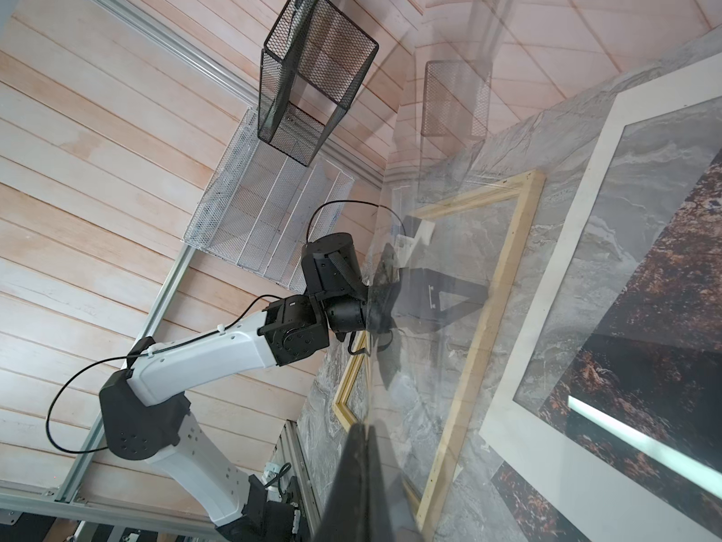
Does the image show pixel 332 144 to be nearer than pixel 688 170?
No

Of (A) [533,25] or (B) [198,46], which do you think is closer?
(A) [533,25]

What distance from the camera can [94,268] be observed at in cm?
73.4

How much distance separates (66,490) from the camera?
2.332 ft

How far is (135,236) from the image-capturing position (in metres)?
0.756

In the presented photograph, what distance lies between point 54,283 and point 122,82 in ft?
1.546

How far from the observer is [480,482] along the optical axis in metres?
0.294

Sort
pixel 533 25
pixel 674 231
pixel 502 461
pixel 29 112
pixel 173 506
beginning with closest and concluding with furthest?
pixel 674 231
pixel 502 461
pixel 533 25
pixel 29 112
pixel 173 506

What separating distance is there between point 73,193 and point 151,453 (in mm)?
639

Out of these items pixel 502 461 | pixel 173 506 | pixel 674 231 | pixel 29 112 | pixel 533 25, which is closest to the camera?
pixel 674 231

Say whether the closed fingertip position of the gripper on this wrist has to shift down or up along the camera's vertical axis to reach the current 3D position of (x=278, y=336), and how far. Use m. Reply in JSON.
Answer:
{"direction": "down", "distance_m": 0.028}

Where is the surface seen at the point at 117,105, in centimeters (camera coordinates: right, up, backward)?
(-58.3, 37.3, -72.6)

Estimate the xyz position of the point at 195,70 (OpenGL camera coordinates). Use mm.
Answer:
(-423, 482, -772)

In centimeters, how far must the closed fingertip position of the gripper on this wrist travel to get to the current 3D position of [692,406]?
22.7

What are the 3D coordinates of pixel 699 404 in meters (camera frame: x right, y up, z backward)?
(0.208, -0.076, -0.184)

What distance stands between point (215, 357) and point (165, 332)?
20.31 inches

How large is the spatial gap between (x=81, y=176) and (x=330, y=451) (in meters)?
0.814

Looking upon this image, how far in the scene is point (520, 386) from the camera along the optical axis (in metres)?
0.290

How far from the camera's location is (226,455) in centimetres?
85.7

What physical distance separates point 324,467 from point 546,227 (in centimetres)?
56.6

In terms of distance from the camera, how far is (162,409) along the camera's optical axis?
42.2 centimetres

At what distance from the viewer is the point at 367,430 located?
0.089 metres

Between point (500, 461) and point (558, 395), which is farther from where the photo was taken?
point (500, 461)

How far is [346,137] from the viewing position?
827mm

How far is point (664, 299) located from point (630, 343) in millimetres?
37

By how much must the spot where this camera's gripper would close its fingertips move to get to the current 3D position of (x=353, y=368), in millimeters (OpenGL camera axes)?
(-17, -148, -565)

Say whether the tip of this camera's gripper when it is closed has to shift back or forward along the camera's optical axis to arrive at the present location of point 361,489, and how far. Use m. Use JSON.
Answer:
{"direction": "back", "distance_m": 0.027}
